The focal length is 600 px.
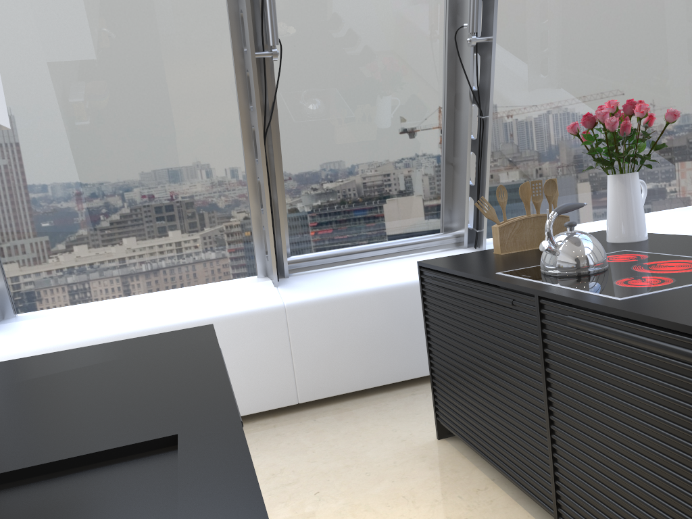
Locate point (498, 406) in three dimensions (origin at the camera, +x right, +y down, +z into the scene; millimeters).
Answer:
(561, 541, 2204)

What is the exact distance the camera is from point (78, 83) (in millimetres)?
3100

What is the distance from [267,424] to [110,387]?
2028mm

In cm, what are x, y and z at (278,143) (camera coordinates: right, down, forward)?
(-39, -67, 349)

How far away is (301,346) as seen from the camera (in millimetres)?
3360

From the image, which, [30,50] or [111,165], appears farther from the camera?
[111,165]

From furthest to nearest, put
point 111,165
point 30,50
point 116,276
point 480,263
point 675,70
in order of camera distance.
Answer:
point 675,70 → point 116,276 → point 111,165 → point 30,50 → point 480,263

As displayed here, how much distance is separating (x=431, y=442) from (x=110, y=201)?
2.16 metres

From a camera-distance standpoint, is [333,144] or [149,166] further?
[333,144]

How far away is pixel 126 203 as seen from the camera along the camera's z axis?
11.1 ft

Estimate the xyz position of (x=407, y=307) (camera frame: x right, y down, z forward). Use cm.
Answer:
(36, 28, 351)

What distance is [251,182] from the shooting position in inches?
139

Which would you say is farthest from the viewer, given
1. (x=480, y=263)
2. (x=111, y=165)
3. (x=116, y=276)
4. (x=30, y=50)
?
(x=116, y=276)

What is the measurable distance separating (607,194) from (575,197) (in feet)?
5.98

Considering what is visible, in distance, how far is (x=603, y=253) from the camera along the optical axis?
6.57ft

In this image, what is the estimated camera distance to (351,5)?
132 inches

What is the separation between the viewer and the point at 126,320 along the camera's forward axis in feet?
10.5

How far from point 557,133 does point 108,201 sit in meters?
2.89

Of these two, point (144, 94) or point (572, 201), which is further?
point (572, 201)

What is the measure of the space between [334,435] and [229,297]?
0.98 m

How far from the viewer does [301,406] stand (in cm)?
349

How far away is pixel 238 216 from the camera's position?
142 inches

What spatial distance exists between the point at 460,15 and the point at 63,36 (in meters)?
2.15
